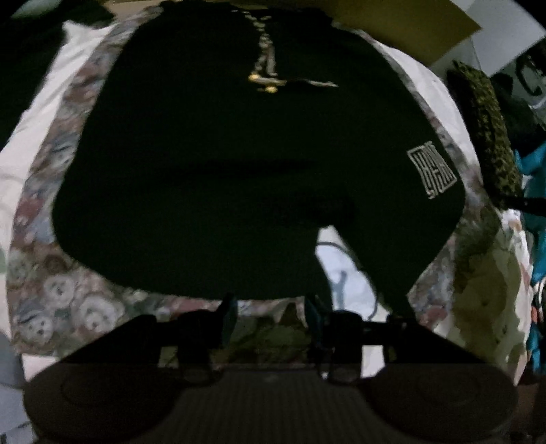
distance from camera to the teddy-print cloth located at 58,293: 18.3 cm
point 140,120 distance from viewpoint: 22.8 cm
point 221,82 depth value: 25.8 cm
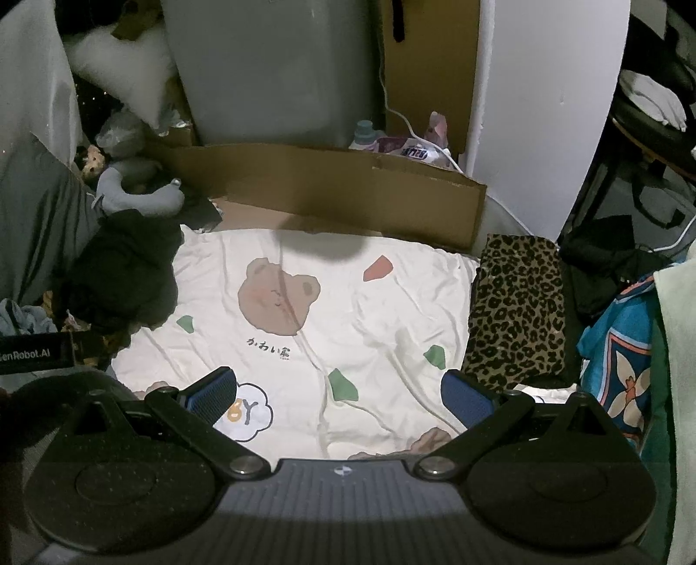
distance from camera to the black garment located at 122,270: 65.9 cm
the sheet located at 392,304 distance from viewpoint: 66.9 cm
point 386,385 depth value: 56.9 cm
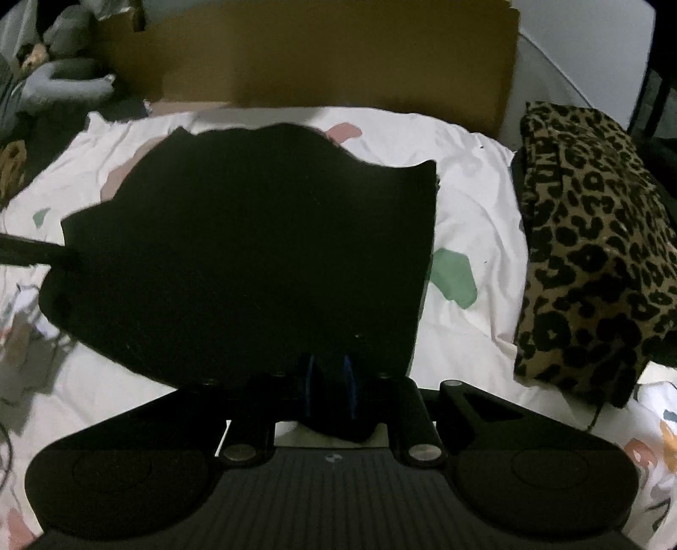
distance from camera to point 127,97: 52.4 cm
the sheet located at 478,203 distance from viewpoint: 25.9 cm
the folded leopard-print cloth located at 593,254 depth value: 15.6 cm
